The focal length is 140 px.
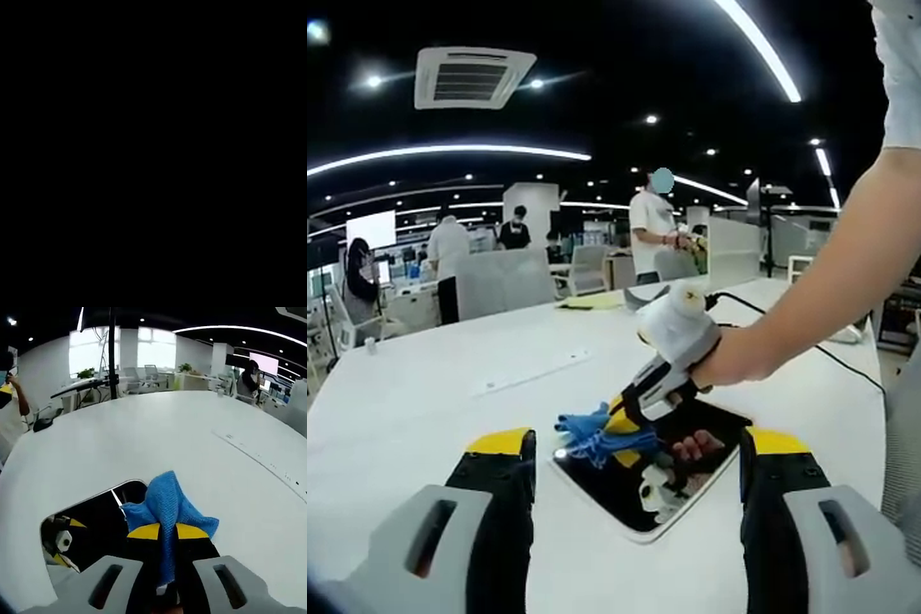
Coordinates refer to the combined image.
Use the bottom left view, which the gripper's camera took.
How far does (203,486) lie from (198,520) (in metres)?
0.073

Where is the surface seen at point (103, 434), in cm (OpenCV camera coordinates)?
(-11.4, -6.0, 29.2)

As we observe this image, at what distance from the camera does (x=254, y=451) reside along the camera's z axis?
240 mm

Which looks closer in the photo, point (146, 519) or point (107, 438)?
point (146, 519)

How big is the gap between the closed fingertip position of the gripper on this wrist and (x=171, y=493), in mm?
26

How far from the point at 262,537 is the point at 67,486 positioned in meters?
0.277

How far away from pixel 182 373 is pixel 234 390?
2.009 meters

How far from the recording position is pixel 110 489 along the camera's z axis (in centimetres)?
16.4

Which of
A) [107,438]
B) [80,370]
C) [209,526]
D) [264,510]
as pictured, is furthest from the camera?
[80,370]

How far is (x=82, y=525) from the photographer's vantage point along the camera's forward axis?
12.4 cm

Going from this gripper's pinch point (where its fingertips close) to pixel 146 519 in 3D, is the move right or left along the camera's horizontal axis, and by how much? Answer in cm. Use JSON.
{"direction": "left", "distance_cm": 2.5}

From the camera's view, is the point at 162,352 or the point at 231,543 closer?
the point at 231,543

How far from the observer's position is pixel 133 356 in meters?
3.462

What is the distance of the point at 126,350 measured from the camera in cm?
324.3

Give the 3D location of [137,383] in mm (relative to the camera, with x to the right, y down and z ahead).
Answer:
(-345, -1541, 2396)

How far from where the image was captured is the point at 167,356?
12.755 ft

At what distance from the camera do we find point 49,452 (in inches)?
9.66

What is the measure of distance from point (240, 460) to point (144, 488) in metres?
0.185

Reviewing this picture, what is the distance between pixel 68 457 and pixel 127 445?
0.121 metres

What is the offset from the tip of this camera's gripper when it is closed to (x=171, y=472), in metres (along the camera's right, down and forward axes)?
(0.002, -0.044, 0.019)

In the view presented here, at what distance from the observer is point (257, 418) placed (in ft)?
1.430

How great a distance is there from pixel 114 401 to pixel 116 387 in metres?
0.246

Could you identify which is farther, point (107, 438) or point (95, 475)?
point (107, 438)

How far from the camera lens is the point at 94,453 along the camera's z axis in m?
0.234

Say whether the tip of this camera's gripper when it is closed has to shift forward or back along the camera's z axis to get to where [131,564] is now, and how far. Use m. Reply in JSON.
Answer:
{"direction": "back", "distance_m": 0.074}

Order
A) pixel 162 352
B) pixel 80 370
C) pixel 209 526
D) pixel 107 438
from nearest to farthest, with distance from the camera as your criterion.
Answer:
1. pixel 209 526
2. pixel 107 438
3. pixel 80 370
4. pixel 162 352

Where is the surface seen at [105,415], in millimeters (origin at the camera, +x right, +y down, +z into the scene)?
(-155, -144, 395)
